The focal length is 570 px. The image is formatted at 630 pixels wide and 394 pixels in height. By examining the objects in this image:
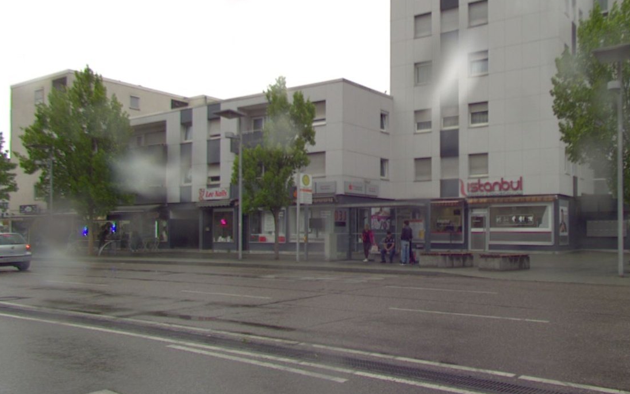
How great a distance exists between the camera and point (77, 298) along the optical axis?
520 inches

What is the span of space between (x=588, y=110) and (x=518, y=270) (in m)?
5.67

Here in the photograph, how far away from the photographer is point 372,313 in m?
9.90

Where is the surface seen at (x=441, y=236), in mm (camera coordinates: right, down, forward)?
(7212, 2181, 31987)

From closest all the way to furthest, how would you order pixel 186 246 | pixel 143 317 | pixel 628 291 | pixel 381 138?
pixel 143 317, pixel 628 291, pixel 381 138, pixel 186 246

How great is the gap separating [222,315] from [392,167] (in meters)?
25.1

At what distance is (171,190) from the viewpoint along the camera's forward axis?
1553 inches

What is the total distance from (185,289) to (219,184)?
72.3 ft

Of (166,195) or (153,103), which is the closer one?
(166,195)

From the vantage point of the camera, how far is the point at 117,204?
35.4 meters

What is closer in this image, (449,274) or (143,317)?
(143,317)

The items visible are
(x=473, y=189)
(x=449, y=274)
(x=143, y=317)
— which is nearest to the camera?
(x=143, y=317)

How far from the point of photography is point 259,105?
34.8 m

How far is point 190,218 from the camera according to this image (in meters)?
40.9

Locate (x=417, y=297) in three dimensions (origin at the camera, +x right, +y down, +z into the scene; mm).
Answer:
(2166, 2063, 11842)

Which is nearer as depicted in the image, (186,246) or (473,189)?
(473,189)

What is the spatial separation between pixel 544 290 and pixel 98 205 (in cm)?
2841

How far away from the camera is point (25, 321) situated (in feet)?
32.9

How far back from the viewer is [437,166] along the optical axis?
106 ft

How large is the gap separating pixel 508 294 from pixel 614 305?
2501 millimetres

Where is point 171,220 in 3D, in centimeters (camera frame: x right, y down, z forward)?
(-947, 155, 3965)

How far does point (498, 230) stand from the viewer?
2987cm

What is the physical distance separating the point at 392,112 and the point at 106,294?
23.7 metres
